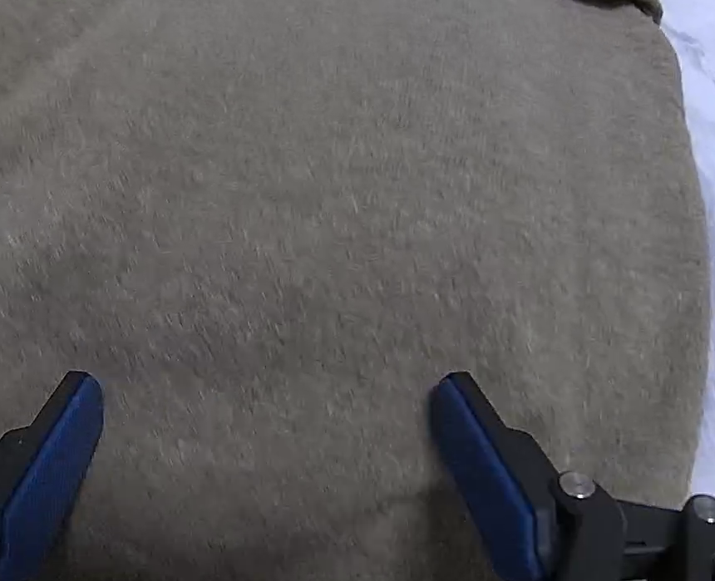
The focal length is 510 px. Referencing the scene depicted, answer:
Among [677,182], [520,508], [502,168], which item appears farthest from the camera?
[677,182]

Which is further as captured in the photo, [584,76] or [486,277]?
[584,76]

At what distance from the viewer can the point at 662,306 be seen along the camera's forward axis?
15.0 centimetres

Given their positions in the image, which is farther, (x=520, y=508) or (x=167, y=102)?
(x=167, y=102)

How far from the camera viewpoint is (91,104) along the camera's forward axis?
13.3 cm

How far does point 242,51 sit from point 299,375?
0.109 meters

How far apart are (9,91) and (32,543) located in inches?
5.50

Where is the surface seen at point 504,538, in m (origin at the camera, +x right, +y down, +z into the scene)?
(0.027, 0.043, 0.080)

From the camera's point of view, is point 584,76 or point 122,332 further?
point 584,76

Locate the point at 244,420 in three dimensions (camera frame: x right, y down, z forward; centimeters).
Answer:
(-2.4, 2.9, 10.9)

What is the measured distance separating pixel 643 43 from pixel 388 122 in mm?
168

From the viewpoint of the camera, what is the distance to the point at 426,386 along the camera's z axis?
0.122m

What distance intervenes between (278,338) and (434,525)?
5.8 centimetres

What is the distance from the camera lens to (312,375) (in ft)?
0.382

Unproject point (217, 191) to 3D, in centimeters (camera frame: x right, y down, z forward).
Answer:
(-3.7, -2.6, 13.0)

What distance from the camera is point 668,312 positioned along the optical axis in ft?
0.492

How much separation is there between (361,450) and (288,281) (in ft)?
0.145

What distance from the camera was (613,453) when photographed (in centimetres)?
12.7

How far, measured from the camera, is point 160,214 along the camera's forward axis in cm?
12.3

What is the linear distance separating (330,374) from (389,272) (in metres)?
0.031

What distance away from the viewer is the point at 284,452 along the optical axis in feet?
0.357

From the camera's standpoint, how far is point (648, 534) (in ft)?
0.235

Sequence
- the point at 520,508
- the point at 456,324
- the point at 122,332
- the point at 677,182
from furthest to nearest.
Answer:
the point at 677,182 → the point at 456,324 → the point at 122,332 → the point at 520,508
